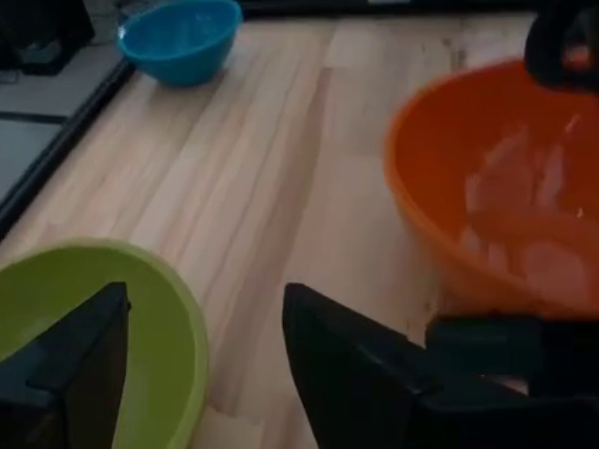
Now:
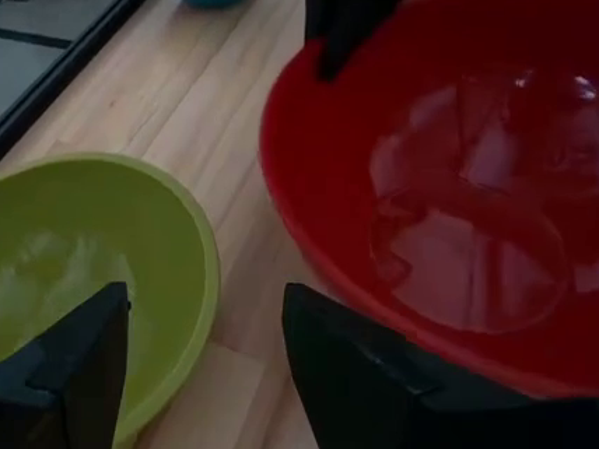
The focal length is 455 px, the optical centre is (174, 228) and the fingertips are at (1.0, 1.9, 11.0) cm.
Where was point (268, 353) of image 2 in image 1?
[266, 414]
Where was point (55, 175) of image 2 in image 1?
[48, 263]
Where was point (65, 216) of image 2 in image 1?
[59, 300]
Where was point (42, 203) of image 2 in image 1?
[37, 290]
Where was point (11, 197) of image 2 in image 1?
[6, 290]
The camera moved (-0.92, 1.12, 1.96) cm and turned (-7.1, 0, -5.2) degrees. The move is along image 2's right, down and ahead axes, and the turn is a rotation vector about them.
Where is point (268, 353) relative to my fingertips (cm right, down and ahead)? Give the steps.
In image 1: (266, 414)
Lens distortion: small
With the camera's turn undone = (266, 414) rotated by (7.1, 0, 5.2) degrees = (248, 358)
Parallax in x = 248 - 268 = -20 px
Pixels from centre = 248 - 174 = 74 px
Depth = (focal length · move right - pixels from centre · move ahead) / parallax = (455 · (-0.92) - 74 · 1.96) / (-20) = (-418.6 - 145.04) / (-20) = -563.64 / (-20) = 28.2 cm
Right of the camera = (x - centre x) · depth / focal length = (268 - 174) · 28.2 / 455 = 5.8 cm
Down from the camera = (y - centre y) · depth / focal length = (353 - 228) · 28.2 / 455 = 7.7 cm
From the fingertips = (right, down, depth) - fingertips = (5.8, 7.7, 28.2) - (1.0, 1.9, 11.0) = (4.8, 5.8, 17.2) cm
Is that point where the fingertips would close? no
